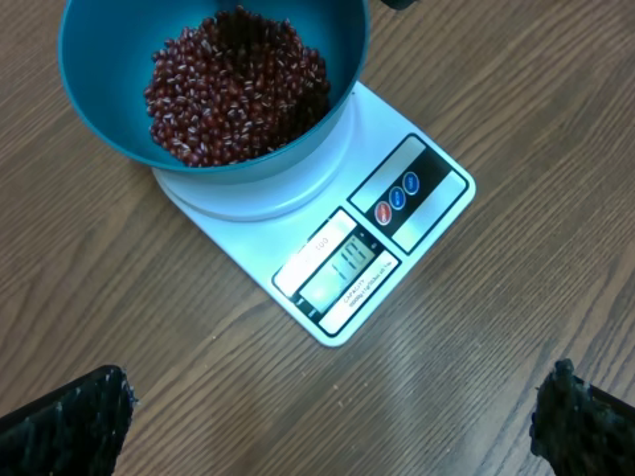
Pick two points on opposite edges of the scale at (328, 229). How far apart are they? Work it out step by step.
Real span: about 14.9 cm
Opposite edges: (241, 265), (390, 109)
Apparent span = sqrt((390 - 241)^2 + (265 - 109)^2) = 216 px
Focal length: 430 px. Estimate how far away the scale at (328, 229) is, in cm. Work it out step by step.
Distance = focal length * real span / apparent span = 430 * 14.9 / 216 = 29.7 cm
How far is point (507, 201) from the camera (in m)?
0.31
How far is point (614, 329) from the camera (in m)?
0.28
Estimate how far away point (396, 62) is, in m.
0.34
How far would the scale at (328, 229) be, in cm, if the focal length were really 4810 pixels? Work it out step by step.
Distance = focal length * real span / apparent span = 4810 * 14.9 / 216 = 331.8 cm
